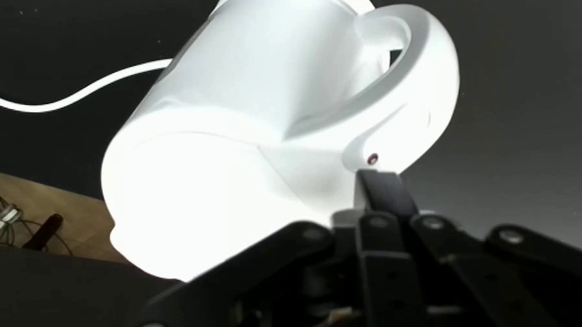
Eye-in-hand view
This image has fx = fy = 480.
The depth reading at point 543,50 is 12.6 inches.
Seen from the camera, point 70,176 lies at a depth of 20.3 inches.
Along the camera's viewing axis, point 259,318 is 4.1 inches out.
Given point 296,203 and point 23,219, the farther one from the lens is point 23,219.
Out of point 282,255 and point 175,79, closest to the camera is point 282,255.
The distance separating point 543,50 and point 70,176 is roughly 18.1 inches.
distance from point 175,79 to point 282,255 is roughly 5.1 inches
